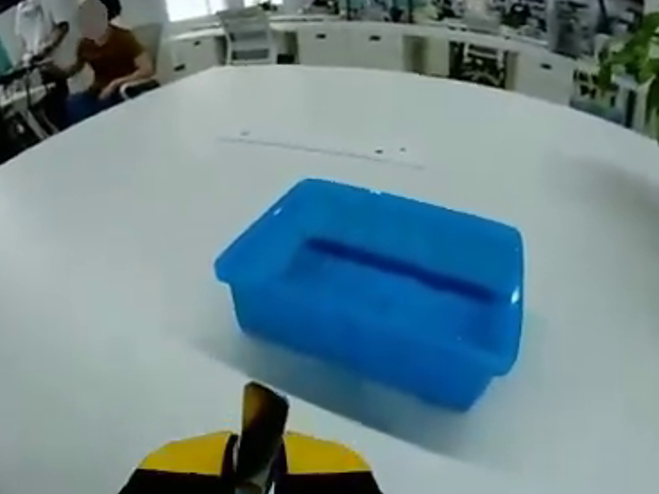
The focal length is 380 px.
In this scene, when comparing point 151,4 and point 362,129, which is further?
point 151,4

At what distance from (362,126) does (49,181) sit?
0.474m

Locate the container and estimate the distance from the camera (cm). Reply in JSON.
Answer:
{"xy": [382, 280], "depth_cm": 27.1}

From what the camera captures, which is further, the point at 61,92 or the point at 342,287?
the point at 61,92

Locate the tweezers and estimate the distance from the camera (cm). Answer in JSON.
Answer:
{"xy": [258, 437], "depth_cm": 7.9}

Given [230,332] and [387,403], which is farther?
[230,332]

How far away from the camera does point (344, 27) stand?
2.325 m

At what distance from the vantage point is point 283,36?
103.76 inches

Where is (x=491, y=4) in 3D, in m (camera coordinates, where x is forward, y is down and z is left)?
(3.776, -2.996, -2.233)

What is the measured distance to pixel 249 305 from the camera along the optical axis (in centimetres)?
21.5

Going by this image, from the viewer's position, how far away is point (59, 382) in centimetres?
18.6

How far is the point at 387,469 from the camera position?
0.164 m

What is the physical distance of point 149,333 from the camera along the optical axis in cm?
22.6

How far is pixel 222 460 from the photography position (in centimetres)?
7.7

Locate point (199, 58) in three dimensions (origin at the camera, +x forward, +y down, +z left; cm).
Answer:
(283.3, -164.7, 105.2)

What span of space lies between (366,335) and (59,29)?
2.869 metres

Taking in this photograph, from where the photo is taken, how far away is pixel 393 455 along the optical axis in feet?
0.558

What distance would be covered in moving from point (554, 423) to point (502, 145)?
42.5cm

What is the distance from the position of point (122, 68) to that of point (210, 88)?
1.494 m
